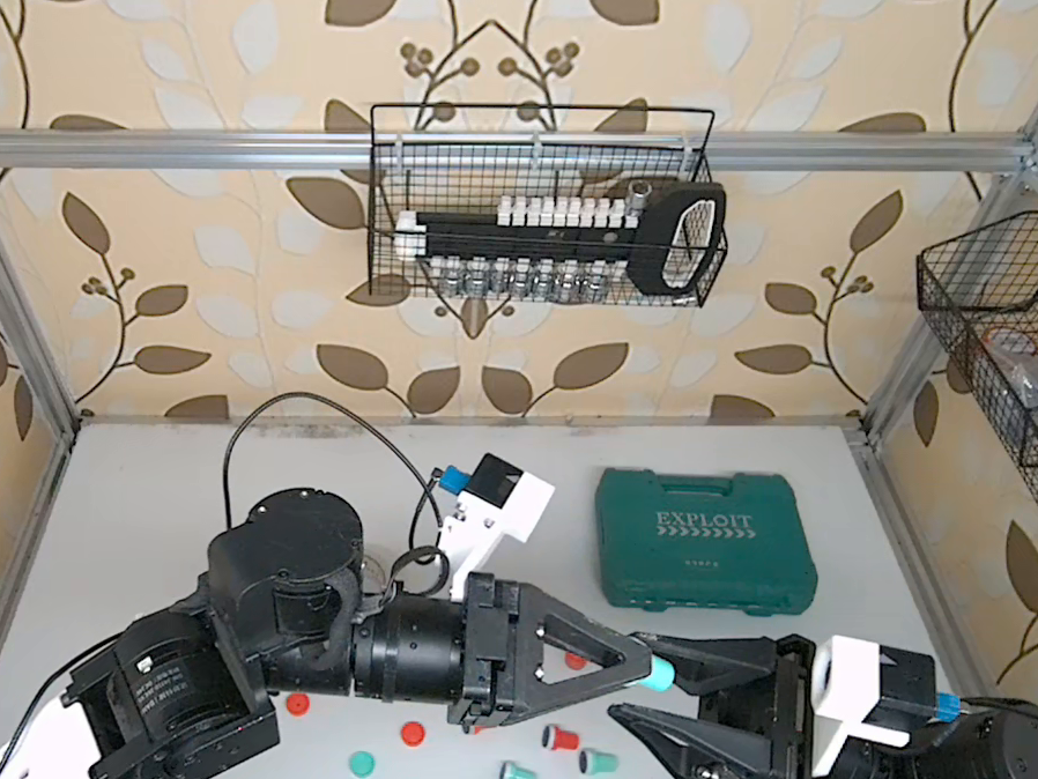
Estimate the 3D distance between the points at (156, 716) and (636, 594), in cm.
70.4
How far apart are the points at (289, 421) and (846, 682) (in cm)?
95.9
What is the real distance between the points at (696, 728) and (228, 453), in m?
0.286
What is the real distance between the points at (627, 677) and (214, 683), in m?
0.211
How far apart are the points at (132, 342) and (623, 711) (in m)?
0.933
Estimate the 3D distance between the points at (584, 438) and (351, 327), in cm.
36.5
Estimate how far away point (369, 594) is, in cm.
43.6
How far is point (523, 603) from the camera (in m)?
0.438
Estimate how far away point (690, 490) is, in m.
1.111
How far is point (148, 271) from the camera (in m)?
1.074
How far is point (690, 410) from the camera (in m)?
1.245
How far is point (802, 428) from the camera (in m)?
1.222
